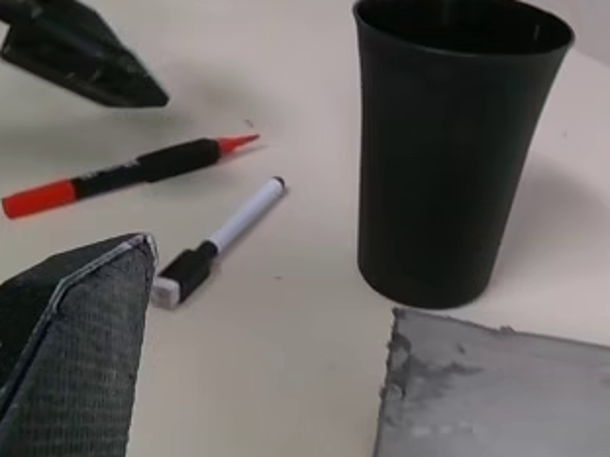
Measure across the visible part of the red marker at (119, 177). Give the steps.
Real span: about 13.8 cm
Edges: (4, 212), (258, 136)
Apparent span = sqrt((258 - 4)^2 + (212 - 136)^2) = 265 px
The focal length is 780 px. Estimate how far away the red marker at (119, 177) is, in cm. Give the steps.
Distance = focal length * real span / apparent span = 780 * 13.8 / 265 = 40.6 cm
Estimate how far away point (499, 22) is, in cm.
31.6
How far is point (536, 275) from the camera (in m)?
0.353
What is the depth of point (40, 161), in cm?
40.4
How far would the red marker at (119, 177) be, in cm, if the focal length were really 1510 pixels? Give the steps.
Distance = focal length * real span / apparent span = 1510 * 13.8 / 265 = 78.6 cm
